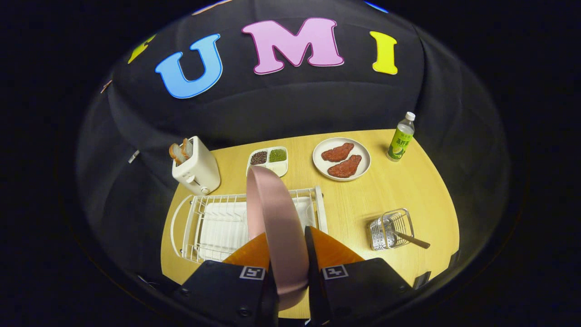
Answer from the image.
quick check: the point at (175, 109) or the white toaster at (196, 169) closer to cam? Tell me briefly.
the white toaster at (196, 169)
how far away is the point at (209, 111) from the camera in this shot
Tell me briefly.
52.4 cm or so.
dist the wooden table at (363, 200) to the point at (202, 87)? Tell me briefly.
About 74.8 cm, straight-line.
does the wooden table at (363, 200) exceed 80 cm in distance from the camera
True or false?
false
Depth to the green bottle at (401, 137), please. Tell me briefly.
About 38.2 cm from the camera.
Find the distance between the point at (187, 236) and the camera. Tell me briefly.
29.8 cm.
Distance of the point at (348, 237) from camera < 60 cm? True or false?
true
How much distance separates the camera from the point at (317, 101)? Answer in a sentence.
I'd say 55.9 cm.
